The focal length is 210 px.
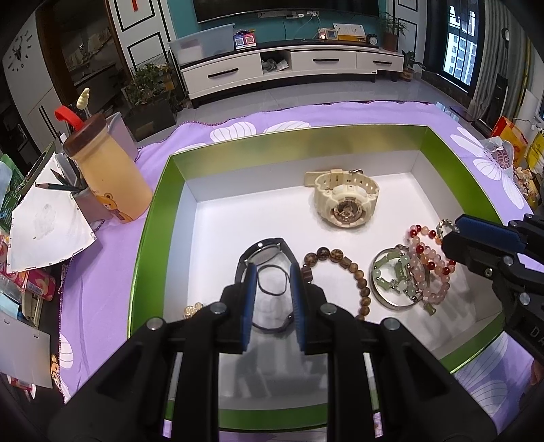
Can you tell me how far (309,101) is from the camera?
1.31 meters

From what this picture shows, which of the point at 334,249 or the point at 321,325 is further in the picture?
the point at 334,249

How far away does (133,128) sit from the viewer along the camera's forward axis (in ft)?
4.11

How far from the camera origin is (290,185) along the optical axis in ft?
0.74

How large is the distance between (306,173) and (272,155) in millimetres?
43

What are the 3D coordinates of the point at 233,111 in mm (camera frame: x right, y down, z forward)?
(-274, -734, 1327)

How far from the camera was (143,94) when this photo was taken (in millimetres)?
1249

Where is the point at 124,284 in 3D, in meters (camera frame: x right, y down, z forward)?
(-0.162, 0.075, 0.179)

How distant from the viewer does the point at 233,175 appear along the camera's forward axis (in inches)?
8.12

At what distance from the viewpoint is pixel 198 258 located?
0.621ft

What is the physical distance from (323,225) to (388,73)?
7.694 feet

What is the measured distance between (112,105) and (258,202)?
141.31 inches

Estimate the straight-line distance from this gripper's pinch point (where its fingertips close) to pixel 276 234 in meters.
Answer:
0.07

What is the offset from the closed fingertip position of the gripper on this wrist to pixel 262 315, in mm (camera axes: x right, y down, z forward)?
(-7, 45, 23)

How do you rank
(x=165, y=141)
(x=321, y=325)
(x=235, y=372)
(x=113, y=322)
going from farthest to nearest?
(x=165, y=141) > (x=113, y=322) > (x=235, y=372) > (x=321, y=325)

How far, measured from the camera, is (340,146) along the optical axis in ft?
0.62

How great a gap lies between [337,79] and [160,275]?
78.06 inches

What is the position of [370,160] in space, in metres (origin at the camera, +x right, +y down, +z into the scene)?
(0.108, -0.060, 0.204)

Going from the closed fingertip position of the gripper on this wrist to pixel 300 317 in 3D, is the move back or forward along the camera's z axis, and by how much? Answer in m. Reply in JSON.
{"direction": "back", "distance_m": 0.052}

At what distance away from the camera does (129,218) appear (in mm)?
227

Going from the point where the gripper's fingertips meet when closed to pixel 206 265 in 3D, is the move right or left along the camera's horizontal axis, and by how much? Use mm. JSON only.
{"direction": "left", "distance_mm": 60}

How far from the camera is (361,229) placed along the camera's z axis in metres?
0.19

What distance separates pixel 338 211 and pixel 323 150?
0.06 m

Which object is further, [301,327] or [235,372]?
[235,372]

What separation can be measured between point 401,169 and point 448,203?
0.254ft

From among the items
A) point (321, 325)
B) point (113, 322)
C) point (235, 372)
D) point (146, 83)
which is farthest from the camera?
point (146, 83)

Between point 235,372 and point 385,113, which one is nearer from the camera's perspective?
point 235,372
